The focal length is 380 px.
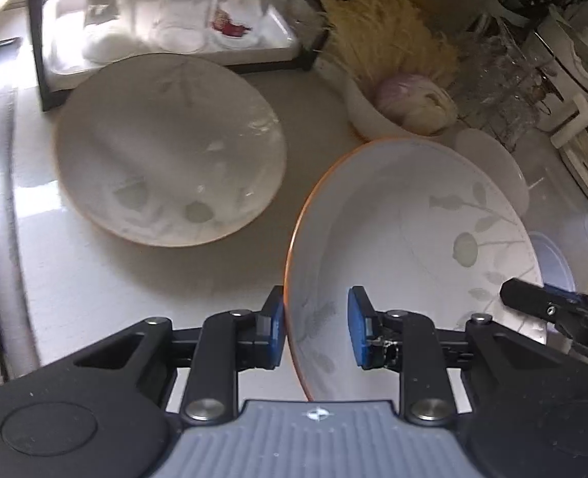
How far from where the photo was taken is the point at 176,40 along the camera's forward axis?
337 millimetres

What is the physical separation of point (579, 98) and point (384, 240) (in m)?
0.581

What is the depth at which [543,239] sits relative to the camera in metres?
0.370

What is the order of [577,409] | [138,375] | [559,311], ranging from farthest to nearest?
[559,311] → [138,375] → [577,409]

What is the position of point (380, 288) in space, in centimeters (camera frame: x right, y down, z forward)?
(4.3, 2.5, 18.8)

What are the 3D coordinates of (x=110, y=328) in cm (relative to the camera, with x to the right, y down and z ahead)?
(-12.1, 6.0, 22.9)

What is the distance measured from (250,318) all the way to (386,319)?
39 millimetres

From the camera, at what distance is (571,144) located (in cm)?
55.9

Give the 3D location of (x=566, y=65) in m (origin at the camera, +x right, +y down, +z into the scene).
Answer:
(0.449, -0.280, 0.470)

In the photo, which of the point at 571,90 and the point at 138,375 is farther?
the point at 571,90

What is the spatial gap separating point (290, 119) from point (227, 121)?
69 mm

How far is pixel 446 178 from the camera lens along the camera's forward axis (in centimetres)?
20.5

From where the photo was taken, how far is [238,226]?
0.855 ft

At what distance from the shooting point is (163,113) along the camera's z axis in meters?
0.310

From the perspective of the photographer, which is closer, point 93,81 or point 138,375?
point 138,375

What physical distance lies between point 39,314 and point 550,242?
492mm

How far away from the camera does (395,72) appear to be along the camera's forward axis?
1.043ft

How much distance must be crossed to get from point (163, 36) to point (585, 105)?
2.105ft

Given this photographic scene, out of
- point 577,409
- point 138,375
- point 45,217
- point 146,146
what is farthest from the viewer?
point 146,146

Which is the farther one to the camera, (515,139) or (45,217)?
(515,139)

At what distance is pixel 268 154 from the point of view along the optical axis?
30.3 cm

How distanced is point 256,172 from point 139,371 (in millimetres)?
242

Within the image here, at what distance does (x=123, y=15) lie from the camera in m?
0.302
